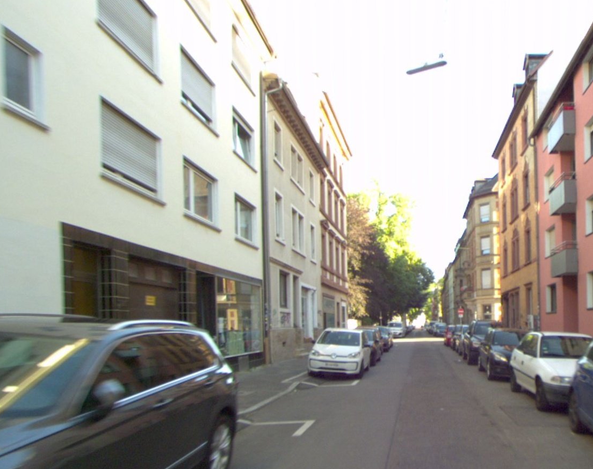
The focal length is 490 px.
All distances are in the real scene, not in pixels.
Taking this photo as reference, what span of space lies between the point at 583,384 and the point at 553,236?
1862 cm

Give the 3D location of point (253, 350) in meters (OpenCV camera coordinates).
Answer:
(-1.48, 4.12, 17.97)

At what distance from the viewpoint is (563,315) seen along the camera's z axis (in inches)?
744

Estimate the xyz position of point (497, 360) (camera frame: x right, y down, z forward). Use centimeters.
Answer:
(525, 321, 1184)

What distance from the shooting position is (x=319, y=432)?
7562 millimetres

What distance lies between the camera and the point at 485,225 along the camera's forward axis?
4950cm

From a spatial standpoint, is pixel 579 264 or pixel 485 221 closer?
pixel 579 264

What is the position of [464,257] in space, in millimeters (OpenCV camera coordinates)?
(22537, 2589, 63346)

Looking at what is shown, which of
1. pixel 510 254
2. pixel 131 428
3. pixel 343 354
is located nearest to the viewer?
pixel 131 428

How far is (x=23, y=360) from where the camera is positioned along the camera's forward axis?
11.7ft

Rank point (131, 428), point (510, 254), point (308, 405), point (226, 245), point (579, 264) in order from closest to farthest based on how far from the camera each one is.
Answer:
point (131, 428) → point (308, 405) → point (226, 245) → point (579, 264) → point (510, 254)

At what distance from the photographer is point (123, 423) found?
3.58 meters

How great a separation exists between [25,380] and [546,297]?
22835 mm

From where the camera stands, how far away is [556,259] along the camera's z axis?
1863 centimetres

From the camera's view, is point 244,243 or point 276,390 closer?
point 276,390

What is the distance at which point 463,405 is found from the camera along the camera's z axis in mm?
8903

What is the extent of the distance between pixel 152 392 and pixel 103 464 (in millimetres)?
934

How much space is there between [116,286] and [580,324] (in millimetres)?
15469

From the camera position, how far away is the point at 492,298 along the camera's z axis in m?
47.5

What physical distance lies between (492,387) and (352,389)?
3716mm

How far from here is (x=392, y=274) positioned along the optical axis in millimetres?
62323

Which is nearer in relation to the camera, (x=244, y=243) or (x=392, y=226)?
(x=244, y=243)

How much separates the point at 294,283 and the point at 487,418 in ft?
51.0
